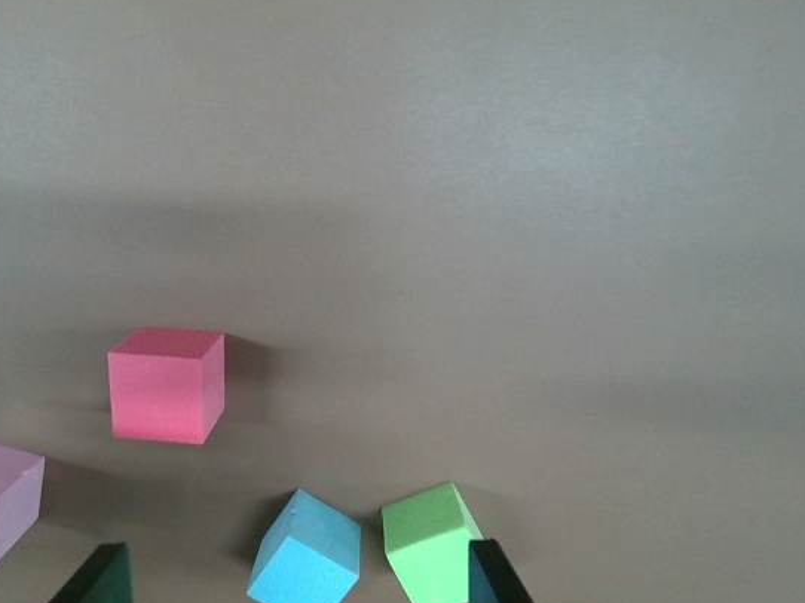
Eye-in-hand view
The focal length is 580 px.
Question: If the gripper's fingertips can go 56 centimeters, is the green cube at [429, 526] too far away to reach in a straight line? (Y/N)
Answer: N

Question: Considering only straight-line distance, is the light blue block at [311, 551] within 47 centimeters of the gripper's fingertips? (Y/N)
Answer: Y

